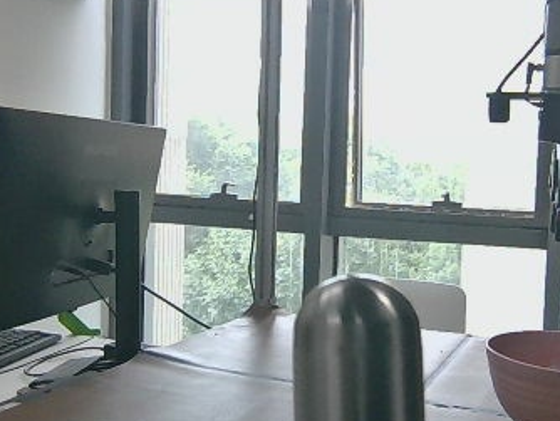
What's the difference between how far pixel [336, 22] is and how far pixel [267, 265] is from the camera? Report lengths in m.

1.37 meters

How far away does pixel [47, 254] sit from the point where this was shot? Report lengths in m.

1.20 meters

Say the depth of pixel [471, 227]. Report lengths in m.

2.76 meters

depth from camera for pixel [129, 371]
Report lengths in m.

1.05 meters

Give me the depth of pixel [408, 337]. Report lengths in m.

0.13 meters

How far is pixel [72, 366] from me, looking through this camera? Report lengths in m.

1.33 meters

